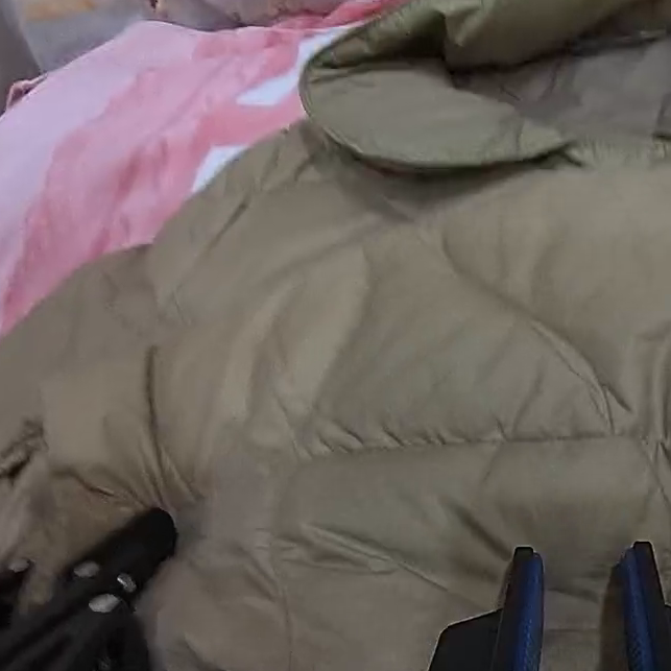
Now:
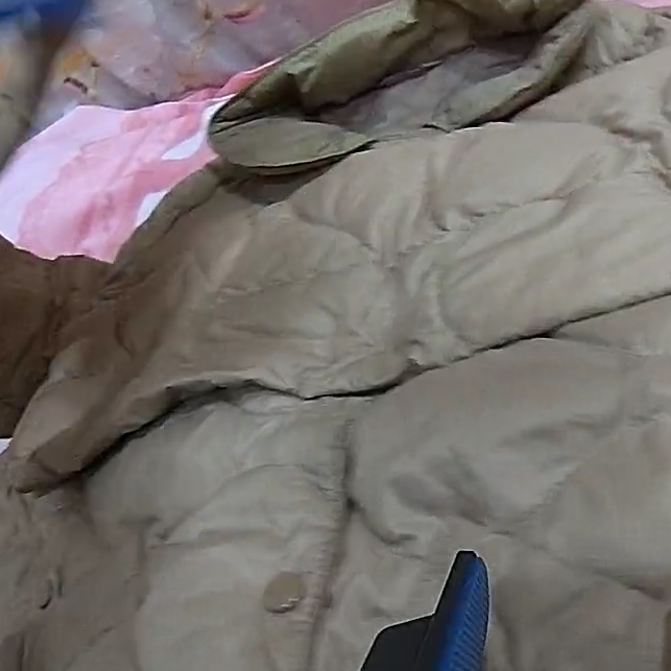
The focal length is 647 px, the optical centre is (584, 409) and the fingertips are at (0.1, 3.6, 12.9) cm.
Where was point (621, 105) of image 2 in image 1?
out of view
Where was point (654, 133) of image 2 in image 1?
out of view
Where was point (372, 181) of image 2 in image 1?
[611, 246]
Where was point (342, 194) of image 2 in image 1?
[551, 258]
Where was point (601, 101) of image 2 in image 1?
out of view
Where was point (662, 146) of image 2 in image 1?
out of view
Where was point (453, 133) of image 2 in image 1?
out of view
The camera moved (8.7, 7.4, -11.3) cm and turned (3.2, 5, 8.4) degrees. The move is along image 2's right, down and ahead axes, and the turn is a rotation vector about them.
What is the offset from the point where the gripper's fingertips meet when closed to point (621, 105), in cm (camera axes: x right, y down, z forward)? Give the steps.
In image 1: out of view, so can't triangulate
Depth by eye ≈ 27.0 cm
Right of the camera ≈ 1.7 cm
Down from the camera ≈ -13.8 cm
From the fingertips = (right, down, depth) - fingertips = (1.7, -13.8, 27.0) - (0.1, 3.6, 12.9) = (1.6, -17.4, 14.1) cm
Between the fingers? no
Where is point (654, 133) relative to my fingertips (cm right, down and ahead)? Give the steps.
In image 1: out of view, so can't triangulate
Depth by eye ≈ 25.5 cm
Right of the camera ≈ 3.0 cm
Down from the camera ≈ -11.7 cm
From the fingertips = (right, down, depth) - fingertips = (3.0, -11.7, 25.5) - (0.1, 3.6, 12.9) = (2.9, -15.3, 12.6) cm
Between the fingers? no
